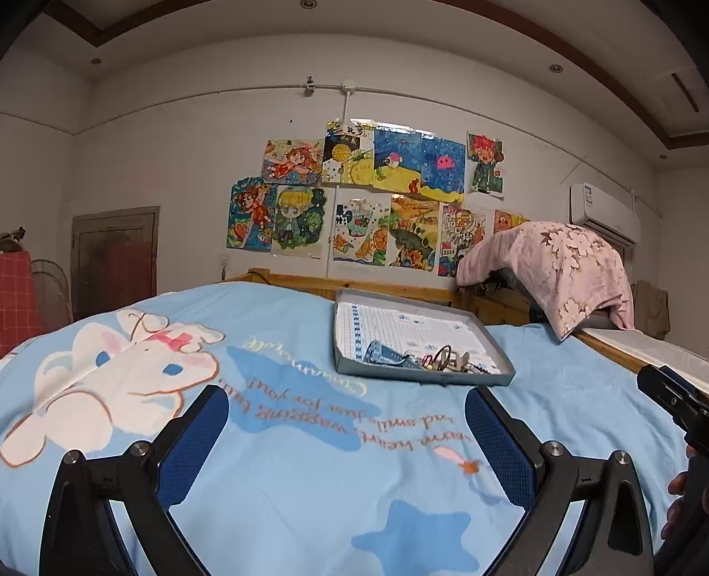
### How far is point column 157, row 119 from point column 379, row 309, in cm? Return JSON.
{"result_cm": 182.1}

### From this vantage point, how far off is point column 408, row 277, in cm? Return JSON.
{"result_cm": 144.5}

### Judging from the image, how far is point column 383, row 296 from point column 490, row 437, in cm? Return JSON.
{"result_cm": 59.1}

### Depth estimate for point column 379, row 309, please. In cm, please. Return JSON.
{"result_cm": 65.5}

